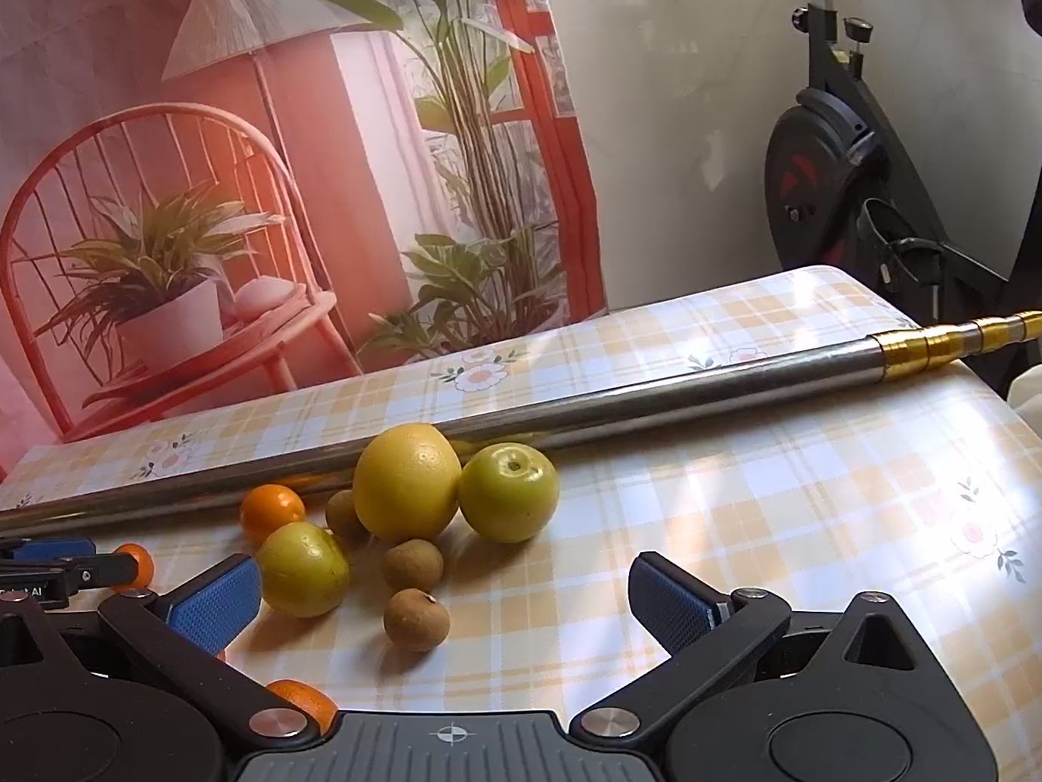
Let me know whether the green apple @ 507,485 exceeds 90 mm in width. -> no
what is distance of the exercise bike to the camera
In millimeters, please. -> 741 mm
please estimate depth for the green apple @ 507,485
In millimeters, please. -> 249 mm
